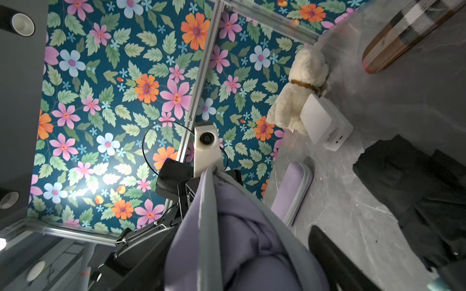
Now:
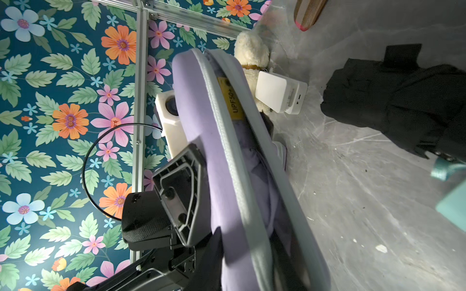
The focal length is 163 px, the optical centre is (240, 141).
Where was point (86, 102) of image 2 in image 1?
[160, 76]
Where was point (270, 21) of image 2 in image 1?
[341, 37]
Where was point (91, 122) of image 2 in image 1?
[160, 93]
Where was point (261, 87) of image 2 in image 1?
[308, 111]
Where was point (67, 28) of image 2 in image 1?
[158, 11]
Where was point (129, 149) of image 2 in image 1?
[182, 122]
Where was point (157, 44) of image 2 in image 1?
[225, 35]
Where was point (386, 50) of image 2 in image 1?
[435, 153]
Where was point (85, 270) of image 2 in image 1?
[135, 200]
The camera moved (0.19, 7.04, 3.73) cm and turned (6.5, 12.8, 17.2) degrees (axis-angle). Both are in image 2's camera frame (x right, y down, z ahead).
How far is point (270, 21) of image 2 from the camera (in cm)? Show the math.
Same point in image 1: (341, 37)
Lens distortion: small, but non-square pixels can throw off triangulation
Estimated depth ≈ 48.8 cm
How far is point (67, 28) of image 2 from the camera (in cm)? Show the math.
Same point in image 1: (158, 11)
Lens distortion: small, but non-square pixels can throw off triangulation
Estimated depth ≈ 49.1 cm
